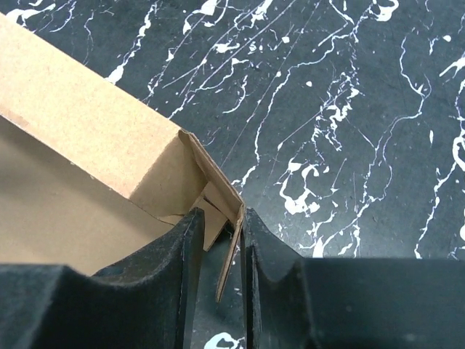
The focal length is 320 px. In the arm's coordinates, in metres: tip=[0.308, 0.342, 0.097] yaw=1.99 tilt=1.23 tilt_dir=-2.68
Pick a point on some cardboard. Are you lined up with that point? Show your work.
Cardboard: at (148, 159)
Spot straight below the gripper: (234, 239)
Gap right in the picture ≈ -0.016 m
Gap up in the picture ≈ 0.007 m
Picture right, in the arm's axes = (cos(yaw), sin(yaw)) = (cos(1.99), sin(1.99)) = (-0.407, 0.913)
Picture up, in the arm's axes = (-sin(yaw), cos(yaw)) = (-0.913, -0.407)
Move = gap right × picture right + gap up × picture up = -0.016 × (-0.407, 0.913) + 0.007 × (-0.913, -0.407) = (0.000, -0.017) m
Target = tip + move = (0.308, 0.342) + (0.000, -0.017) = (0.308, 0.325) m
Distance to move = √(0.000² + (-0.017)²) = 0.017 m
Lined up (within 0.02 m)? 0.017 < 0.02, so yes
